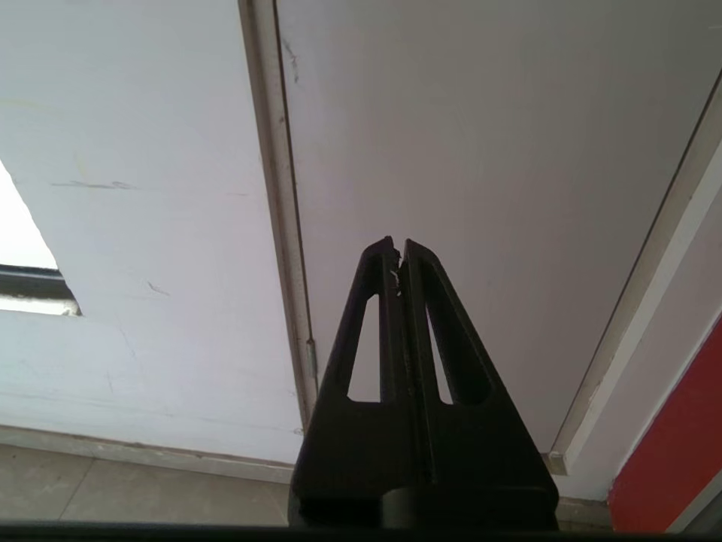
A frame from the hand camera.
What's the range from the camera to the white panel at (x=474, y=150) in m?
Answer: Roughly 0.647 metres.
I'd like to know the distance between the floor at (x=22, y=489) and pixel (x=702, y=108). (in m)
Answer: Roughly 1.555 metres.
Tell me whether pixel (x=411, y=170) is closer to the camera than the floor at (x=22, y=489).
Answer: Yes.
Along the viewing direction, how far away is pixel (x=374, y=47) in m?
Answer: Roughly 0.584 metres.
Depth ordering question: pixel (x=185, y=299) in front of pixel (x=201, y=388) relative to the camera?
Answer: Yes.
Is pixel (x=159, y=385) at less than 0.78 metres from the camera?
Answer: No.
